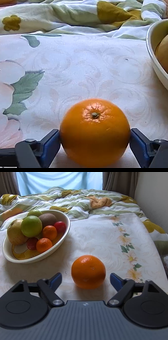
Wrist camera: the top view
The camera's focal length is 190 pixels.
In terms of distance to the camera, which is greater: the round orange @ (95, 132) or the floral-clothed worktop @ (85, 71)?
floral-clothed worktop

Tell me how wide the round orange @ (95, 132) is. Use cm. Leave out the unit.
5.2

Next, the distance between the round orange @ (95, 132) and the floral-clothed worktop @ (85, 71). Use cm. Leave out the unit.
11.8

